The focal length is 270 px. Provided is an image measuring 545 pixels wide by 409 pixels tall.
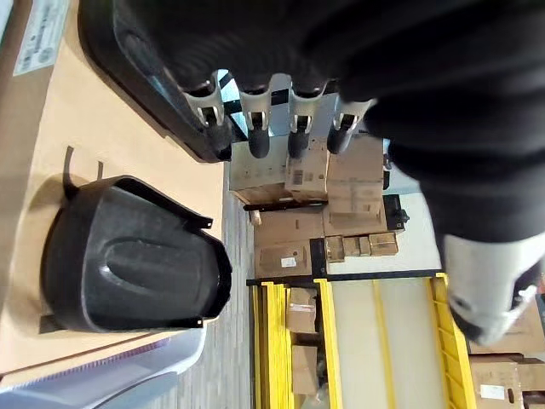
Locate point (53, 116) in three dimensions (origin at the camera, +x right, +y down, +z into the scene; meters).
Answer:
(-0.204, -0.096, 0.238)

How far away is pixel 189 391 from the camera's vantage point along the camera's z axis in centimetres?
110.1

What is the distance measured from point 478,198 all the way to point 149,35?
0.10 meters

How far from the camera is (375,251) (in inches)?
74.50

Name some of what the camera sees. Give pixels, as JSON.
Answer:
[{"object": "brown cardboard sheet", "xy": [51, 171]}]

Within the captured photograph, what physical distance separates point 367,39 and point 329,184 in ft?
4.85

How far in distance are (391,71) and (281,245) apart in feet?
5.95

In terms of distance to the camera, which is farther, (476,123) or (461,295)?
(461,295)

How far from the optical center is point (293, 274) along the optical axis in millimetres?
1809

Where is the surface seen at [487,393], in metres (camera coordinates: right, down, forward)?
(1.146, 0.937, 1.416)

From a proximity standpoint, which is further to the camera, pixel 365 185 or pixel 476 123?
pixel 365 185

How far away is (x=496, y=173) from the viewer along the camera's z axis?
2.54 inches

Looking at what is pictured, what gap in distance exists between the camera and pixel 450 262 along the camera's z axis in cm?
9.9

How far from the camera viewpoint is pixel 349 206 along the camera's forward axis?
5.485 feet

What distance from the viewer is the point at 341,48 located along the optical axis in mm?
65

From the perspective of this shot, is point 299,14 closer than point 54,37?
Yes

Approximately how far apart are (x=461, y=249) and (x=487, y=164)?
1.26 inches

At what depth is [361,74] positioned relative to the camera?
0.227ft
